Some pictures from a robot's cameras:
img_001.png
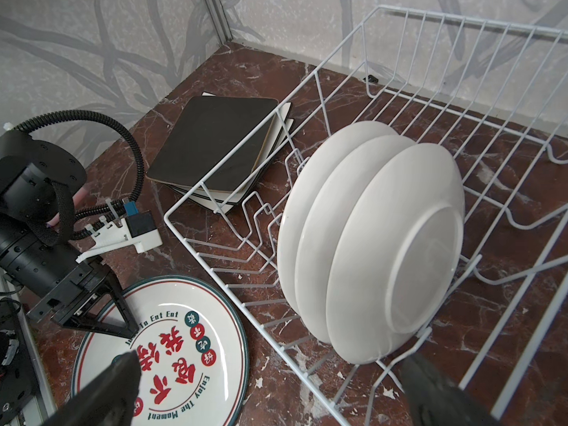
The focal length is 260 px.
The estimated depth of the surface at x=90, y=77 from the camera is 22.7 inches.
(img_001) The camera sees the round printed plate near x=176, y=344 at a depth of 13.5 inches.
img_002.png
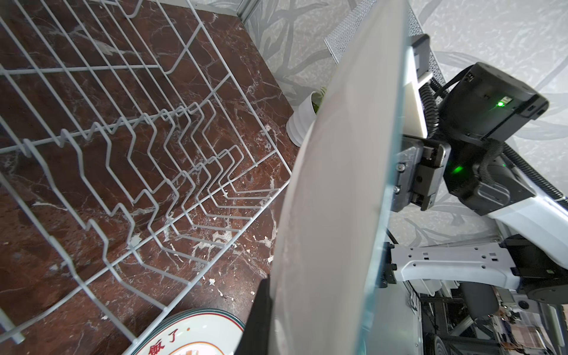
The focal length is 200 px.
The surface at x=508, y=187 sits 9.3 inches from the camera.
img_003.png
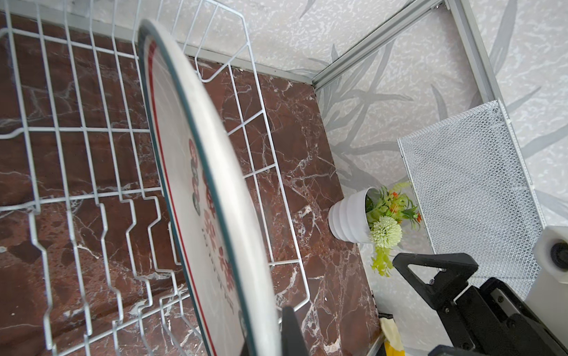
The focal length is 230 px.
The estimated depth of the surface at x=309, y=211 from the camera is 22.7 inches.
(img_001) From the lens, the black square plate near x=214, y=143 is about 18.6 inches away.
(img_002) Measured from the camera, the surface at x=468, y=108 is 8.3 inches away.
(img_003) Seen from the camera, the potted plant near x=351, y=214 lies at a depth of 21.9 inches.
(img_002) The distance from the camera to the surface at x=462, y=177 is 9.7 inches.
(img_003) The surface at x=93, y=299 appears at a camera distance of 10.4 inches.
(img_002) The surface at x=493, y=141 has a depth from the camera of 8.8 inches.
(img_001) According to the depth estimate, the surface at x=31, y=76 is 19.8 inches from the camera.
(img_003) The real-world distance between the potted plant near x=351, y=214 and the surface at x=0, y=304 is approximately 21.9 inches.
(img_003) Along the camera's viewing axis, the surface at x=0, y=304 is 8.5 inches out.
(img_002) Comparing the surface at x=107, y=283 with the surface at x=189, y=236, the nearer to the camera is the surface at x=107, y=283.
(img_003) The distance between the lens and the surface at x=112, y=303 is 10.8 inches.
